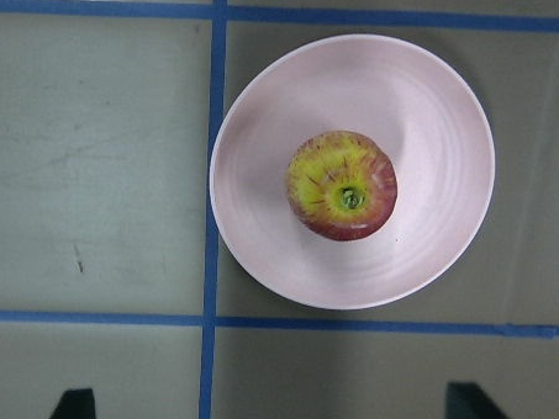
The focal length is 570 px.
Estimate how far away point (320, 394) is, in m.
0.486
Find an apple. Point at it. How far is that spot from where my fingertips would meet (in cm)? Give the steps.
Where the fingertips would meet: pixel (265, 400), depth ≈ 16.0 cm
Apple: pixel (339, 180), depth ≈ 35.3 cm
Forward = object depth - fingertip depth = 35.3 - 16.0 = 19.3 cm
Right of the fingertips ≈ 6.0 cm
Down from the fingertips ≈ -6.6 cm
Straight-line distance = sqrt(forward^2 + right^2 + down^2) = sqrt(19.3^2 + 6.0^2 + (-6.6)^2) = 21.3 cm
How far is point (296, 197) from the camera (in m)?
0.365
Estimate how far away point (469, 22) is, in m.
0.393
